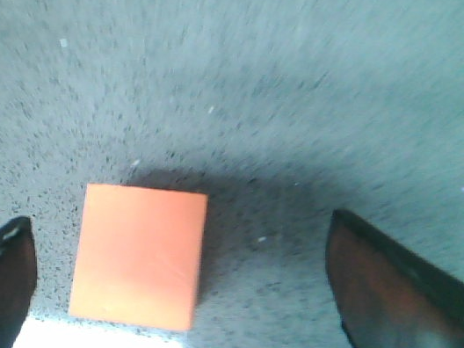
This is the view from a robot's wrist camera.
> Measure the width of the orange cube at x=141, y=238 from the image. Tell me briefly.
The width of the orange cube at x=141, y=238 is 5.7 centimetres.
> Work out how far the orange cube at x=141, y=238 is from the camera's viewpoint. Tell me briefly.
Measured from the camera, the orange cube at x=141, y=238 is 20.4 centimetres away.
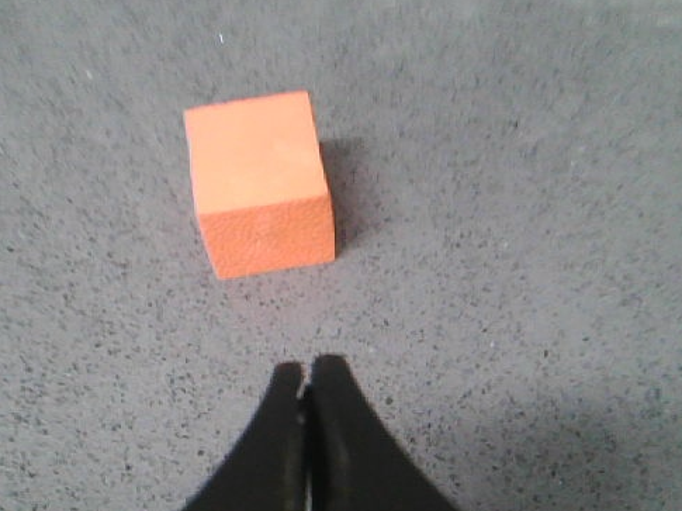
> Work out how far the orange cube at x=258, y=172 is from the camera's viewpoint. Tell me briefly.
Measured from the camera, the orange cube at x=258, y=172 is 30.2 centimetres away.
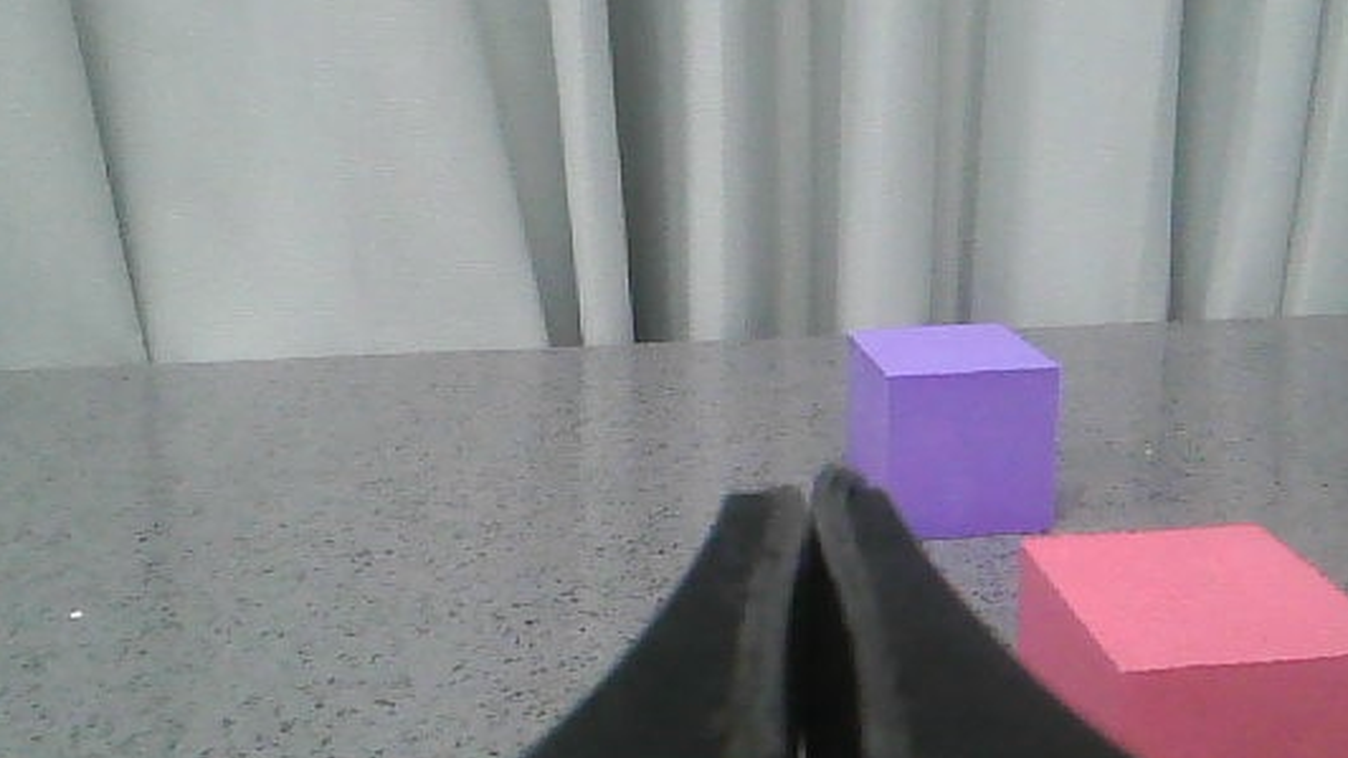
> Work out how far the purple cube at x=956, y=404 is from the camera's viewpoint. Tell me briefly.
Measured from the camera, the purple cube at x=956, y=404 is 41.6 centimetres away.
